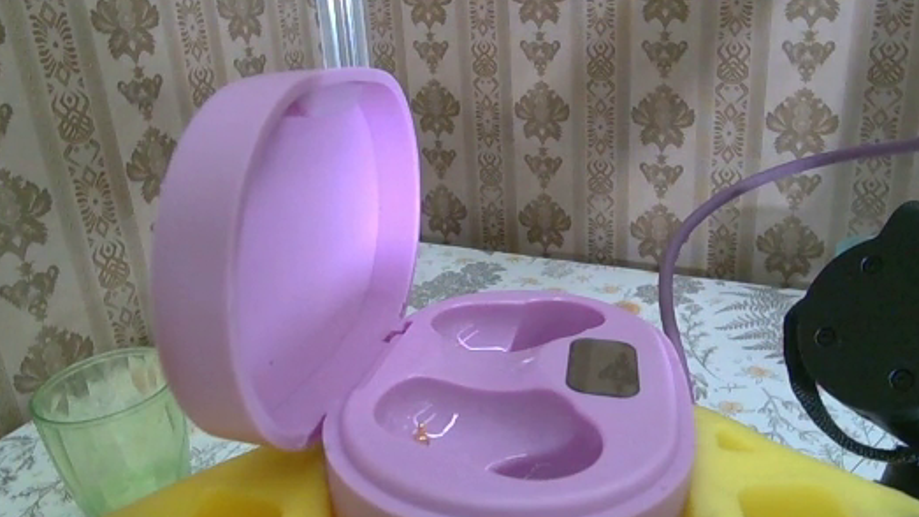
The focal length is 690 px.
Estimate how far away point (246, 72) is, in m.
0.745
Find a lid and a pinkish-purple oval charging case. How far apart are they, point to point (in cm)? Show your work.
Lid: pixel (289, 210), depth ≈ 9.4 cm
Pinkish-purple oval charging case: pixel (506, 431), depth ≈ 8.4 cm
Gap across the image ≈ 4.0 cm
Depth gap = 9.4 - 8.4 = 1.0 cm
Straight-line distance = √(gap across the image² + depth gap²) = √(4.0² + 1.0²) = 4.1 cm
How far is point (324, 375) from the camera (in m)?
0.095
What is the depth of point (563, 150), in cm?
80.6
